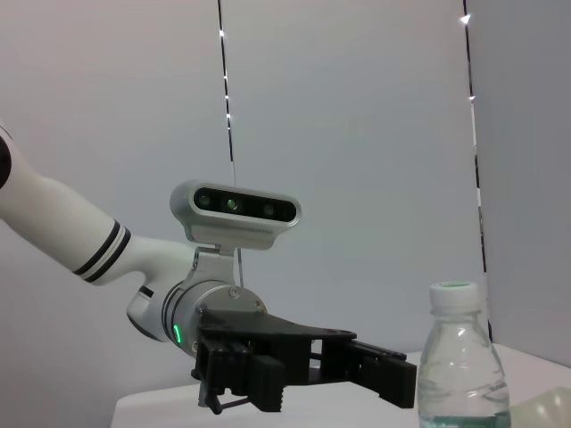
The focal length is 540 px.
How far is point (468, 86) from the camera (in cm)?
91.2
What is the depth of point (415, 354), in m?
0.865
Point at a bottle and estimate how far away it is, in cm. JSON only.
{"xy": [456, 366], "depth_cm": 35.8}
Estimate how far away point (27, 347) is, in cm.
76.9
